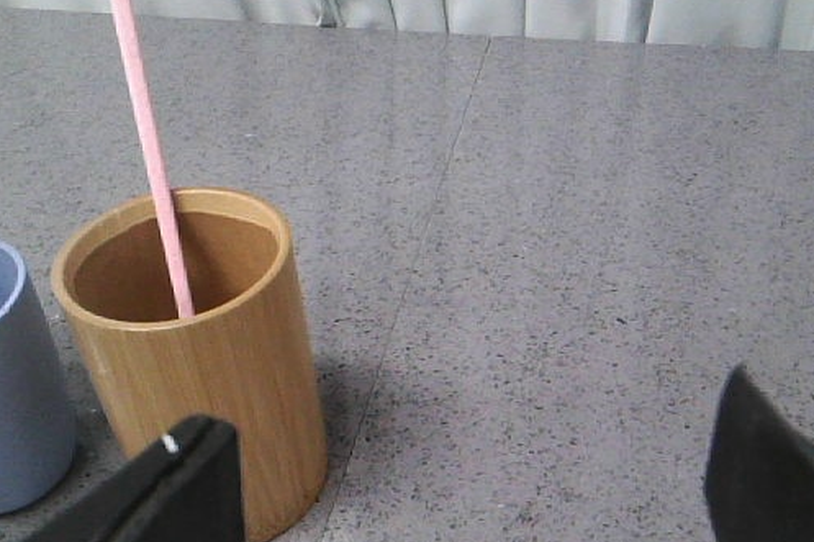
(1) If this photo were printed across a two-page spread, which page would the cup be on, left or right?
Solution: left
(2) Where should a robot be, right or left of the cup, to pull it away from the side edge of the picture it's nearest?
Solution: right
